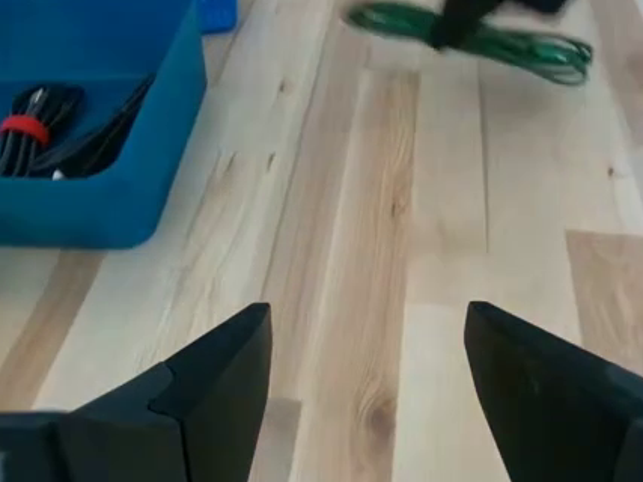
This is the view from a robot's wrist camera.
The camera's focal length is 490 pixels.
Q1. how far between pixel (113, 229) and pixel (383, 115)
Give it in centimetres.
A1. roughly 19.4cm

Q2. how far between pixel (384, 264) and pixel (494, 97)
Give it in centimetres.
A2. roughly 16.7cm

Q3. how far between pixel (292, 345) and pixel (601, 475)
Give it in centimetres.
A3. roughly 19.0cm

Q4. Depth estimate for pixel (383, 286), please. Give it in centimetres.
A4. roughly 26.2cm

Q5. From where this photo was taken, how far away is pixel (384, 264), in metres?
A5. roughly 0.270m

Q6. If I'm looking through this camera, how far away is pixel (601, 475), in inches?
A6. roughly 2.5in

